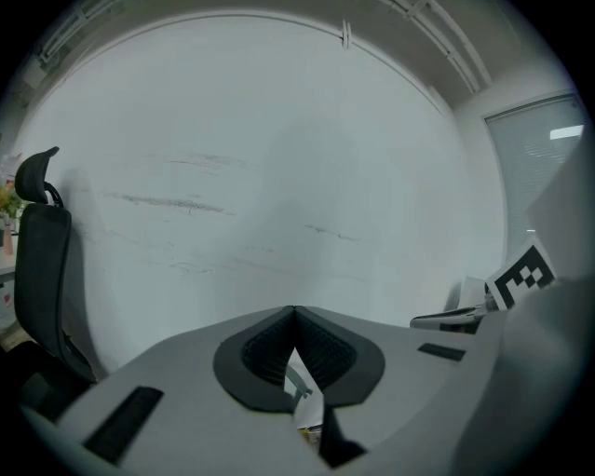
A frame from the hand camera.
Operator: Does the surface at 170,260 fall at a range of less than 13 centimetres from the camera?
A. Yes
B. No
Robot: B
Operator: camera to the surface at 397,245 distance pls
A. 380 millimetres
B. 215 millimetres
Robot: A
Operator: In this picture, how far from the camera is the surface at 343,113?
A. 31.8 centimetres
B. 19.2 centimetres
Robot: A
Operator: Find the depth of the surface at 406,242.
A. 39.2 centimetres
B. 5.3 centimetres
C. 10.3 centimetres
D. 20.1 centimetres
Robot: A
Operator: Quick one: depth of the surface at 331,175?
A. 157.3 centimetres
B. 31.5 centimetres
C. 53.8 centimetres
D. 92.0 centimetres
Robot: B
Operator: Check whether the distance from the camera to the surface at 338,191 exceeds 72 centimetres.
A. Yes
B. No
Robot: B
